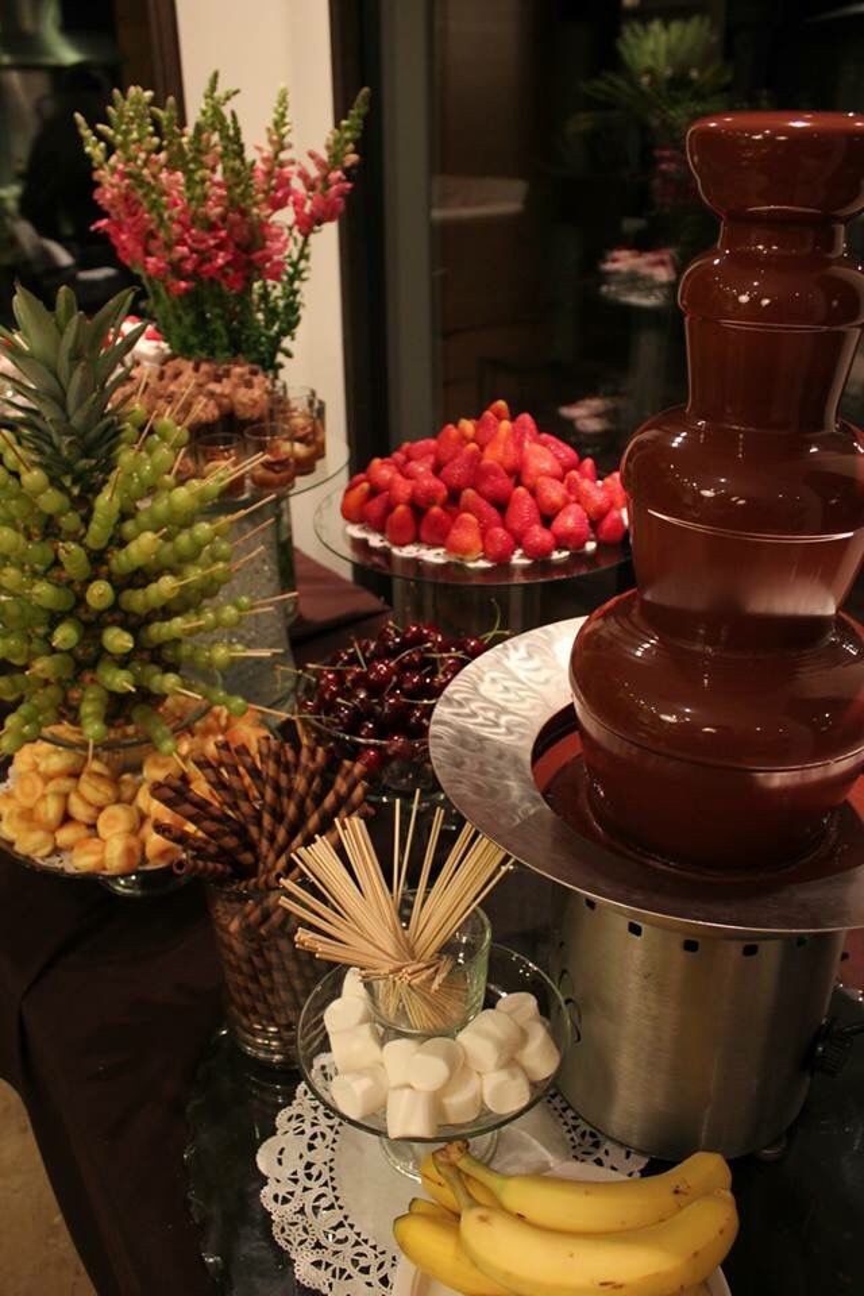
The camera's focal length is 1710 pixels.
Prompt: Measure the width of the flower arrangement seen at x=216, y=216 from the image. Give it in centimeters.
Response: 30.5 centimeters

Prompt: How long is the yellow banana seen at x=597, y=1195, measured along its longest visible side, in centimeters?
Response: 18.0 centimeters

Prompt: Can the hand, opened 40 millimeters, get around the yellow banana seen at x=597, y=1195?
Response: yes

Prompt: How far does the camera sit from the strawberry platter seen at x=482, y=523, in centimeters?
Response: 175.1 centimeters

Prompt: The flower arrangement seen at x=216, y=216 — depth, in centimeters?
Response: 164.4 centimeters

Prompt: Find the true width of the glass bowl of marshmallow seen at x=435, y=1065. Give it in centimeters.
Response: 16.7 centimeters

